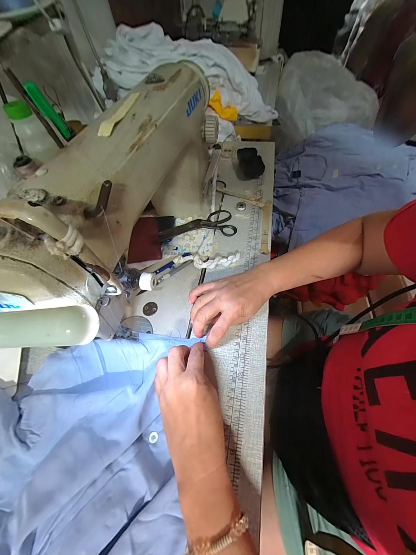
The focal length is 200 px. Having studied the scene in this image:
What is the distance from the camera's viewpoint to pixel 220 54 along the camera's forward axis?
0.500 m

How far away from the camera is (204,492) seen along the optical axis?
17.4 centimetres

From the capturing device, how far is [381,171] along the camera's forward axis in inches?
20.64

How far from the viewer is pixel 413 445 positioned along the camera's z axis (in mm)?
179

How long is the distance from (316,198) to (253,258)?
320 mm

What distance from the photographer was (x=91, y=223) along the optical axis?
0.519 feet

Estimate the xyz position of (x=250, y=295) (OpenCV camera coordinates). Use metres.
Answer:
(0.060, 0.025, 0.284)

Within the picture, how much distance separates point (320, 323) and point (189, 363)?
341 millimetres

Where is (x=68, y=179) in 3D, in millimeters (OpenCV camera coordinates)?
(-111, -78, 160)

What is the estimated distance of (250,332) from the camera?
0.302 meters

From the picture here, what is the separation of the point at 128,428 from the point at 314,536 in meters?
0.307

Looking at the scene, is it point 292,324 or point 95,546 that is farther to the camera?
point 292,324

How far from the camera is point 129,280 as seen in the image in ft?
0.694

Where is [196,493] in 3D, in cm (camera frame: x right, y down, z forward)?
(-1.0, 18.6, 17.4)

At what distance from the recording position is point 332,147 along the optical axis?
0.614m

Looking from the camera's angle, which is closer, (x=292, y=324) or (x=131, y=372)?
(x=131, y=372)

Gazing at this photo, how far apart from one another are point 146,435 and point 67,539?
0.090 m

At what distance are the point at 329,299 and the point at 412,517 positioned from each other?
508 mm

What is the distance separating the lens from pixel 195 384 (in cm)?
21.0

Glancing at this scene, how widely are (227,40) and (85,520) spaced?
1645 mm

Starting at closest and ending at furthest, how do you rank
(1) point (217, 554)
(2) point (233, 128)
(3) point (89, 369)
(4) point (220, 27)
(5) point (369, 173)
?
1. (1) point (217, 554)
2. (3) point (89, 369)
3. (5) point (369, 173)
4. (2) point (233, 128)
5. (4) point (220, 27)

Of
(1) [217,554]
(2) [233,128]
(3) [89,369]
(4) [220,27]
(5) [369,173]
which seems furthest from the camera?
(4) [220,27]

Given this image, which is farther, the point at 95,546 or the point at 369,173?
the point at 369,173
